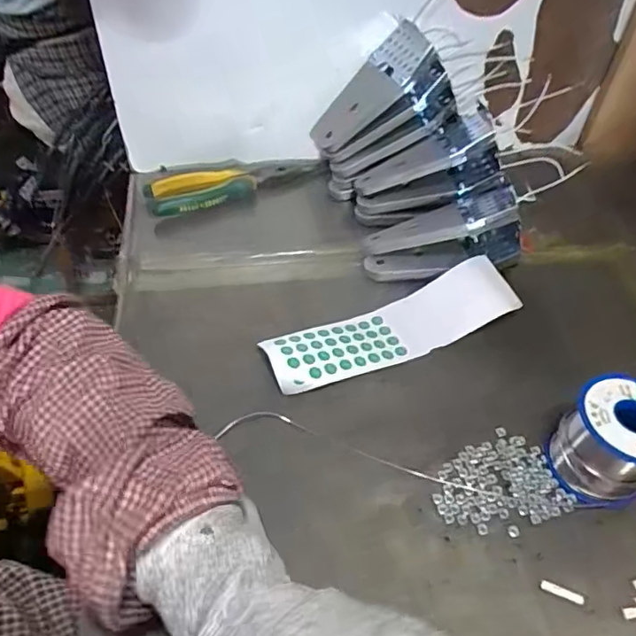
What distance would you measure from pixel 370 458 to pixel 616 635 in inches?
6.82

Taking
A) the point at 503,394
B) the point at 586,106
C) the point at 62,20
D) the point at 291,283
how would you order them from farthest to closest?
the point at 62,20
the point at 586,106
the point at 291,283
the point at 503,394

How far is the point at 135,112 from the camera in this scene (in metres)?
0.626

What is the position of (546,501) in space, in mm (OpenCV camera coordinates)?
(153, 123, 364)

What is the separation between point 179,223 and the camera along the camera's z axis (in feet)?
1.824

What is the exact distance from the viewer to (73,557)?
241 millimetres

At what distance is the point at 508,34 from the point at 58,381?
1.796 ft

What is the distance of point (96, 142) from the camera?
1.988 ft

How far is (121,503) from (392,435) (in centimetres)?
20.9

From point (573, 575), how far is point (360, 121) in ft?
1.406

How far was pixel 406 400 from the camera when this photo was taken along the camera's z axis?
41.4cm

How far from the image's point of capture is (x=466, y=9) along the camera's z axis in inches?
21.51

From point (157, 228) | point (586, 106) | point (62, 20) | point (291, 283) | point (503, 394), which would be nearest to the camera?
point (503, 394)

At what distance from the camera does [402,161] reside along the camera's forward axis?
1.850ft

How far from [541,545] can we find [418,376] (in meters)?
0.144

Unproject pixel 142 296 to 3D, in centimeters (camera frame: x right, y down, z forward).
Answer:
(-15.6, -1.9, 48.0)

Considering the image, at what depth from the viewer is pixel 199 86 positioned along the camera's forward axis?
0.558 m

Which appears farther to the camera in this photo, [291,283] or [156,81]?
[156,81]

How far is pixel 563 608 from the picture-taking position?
1.052ft

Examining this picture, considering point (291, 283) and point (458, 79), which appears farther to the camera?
point (458, 79)

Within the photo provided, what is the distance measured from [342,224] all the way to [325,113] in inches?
4.59

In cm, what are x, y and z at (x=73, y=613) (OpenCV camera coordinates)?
(-21.1, 25.6, 46.2)

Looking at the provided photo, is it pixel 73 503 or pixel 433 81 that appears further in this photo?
pixel 433 81
